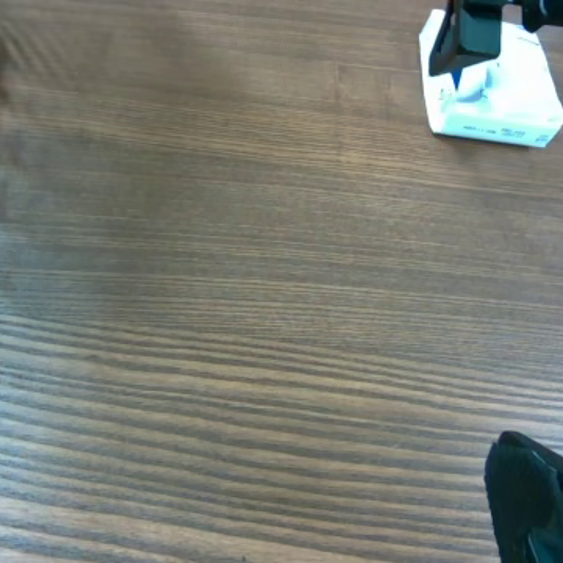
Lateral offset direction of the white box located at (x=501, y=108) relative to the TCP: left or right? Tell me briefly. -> It's right for the white box.
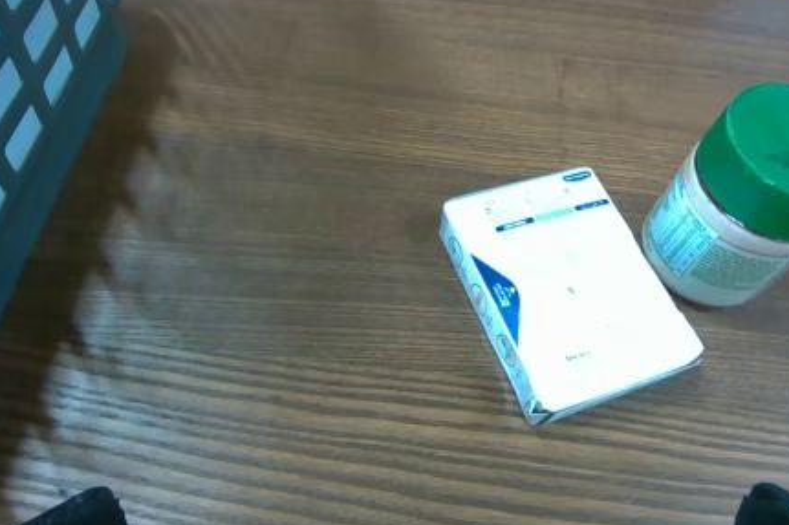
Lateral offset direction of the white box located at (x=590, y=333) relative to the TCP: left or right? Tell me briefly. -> It's right for the white box.
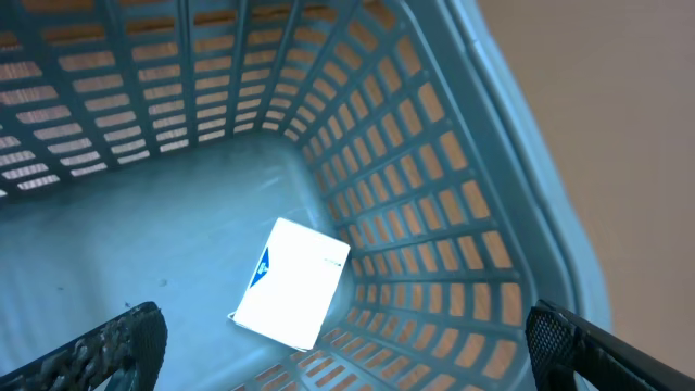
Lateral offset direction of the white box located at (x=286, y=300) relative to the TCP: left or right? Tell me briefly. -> It's left for the white box.
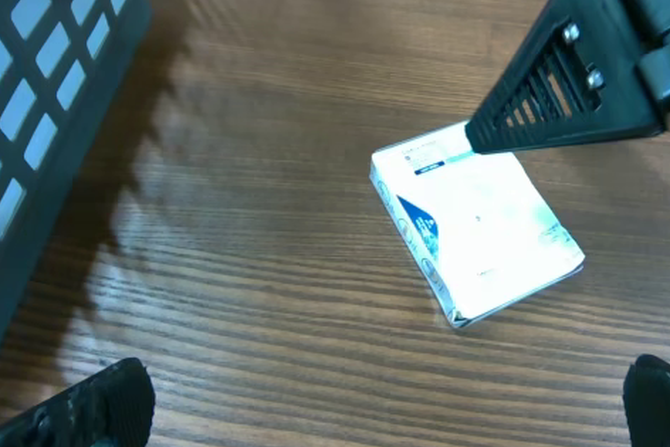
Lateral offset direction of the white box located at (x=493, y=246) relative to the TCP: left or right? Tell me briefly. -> It's right for the white box.
